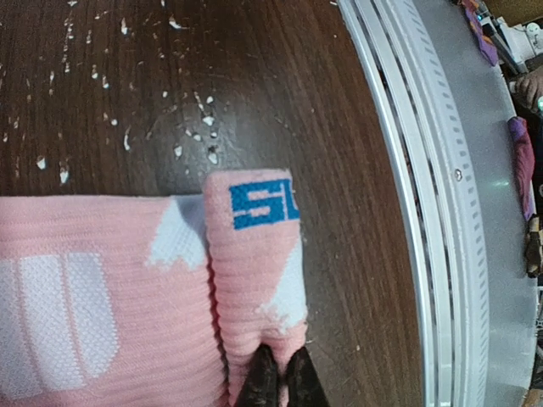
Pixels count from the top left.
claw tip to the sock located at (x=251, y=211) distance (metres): 0.06
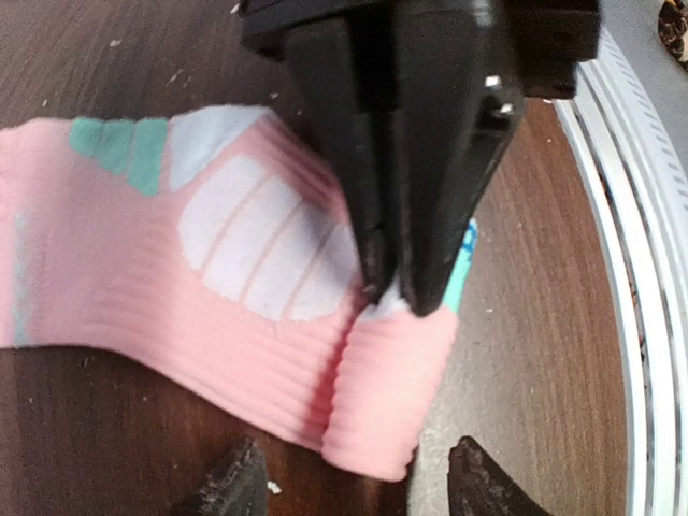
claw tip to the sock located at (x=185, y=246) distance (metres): 0.08
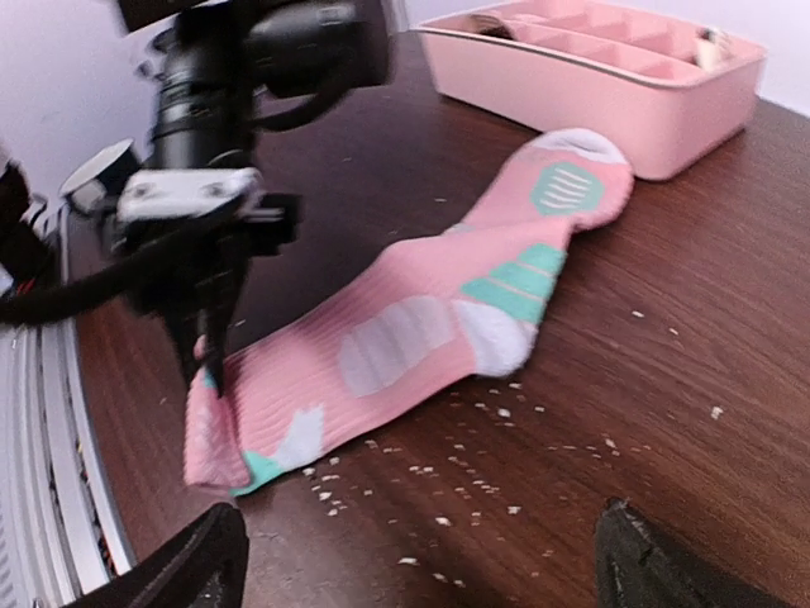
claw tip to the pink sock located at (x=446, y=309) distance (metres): 0.13
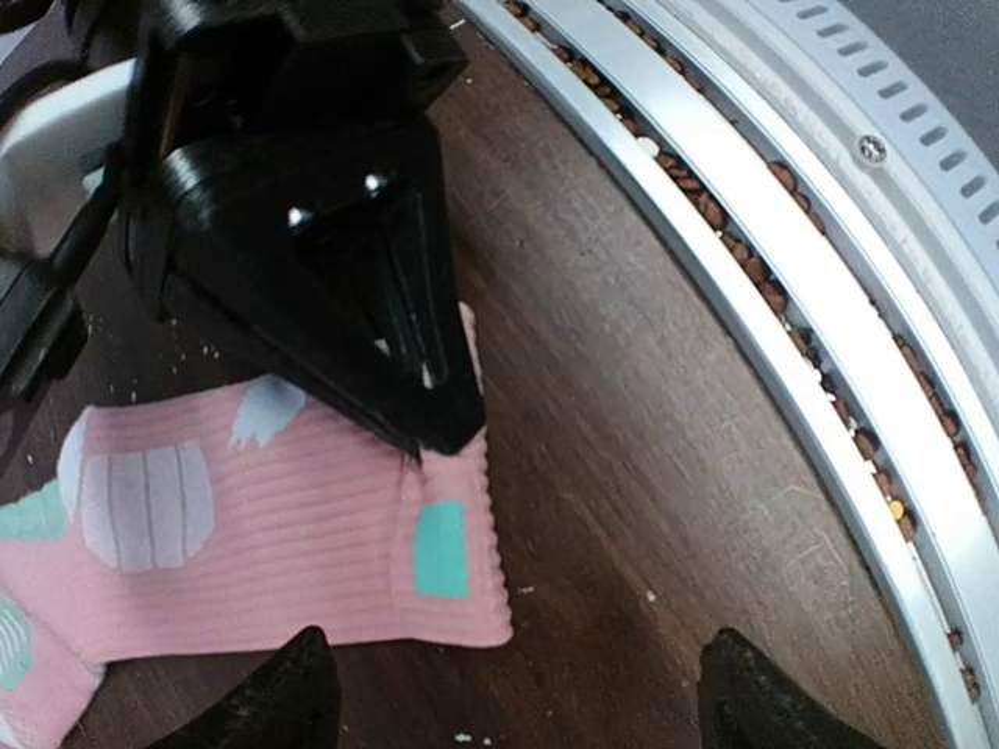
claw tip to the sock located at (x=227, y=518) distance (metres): 0.10
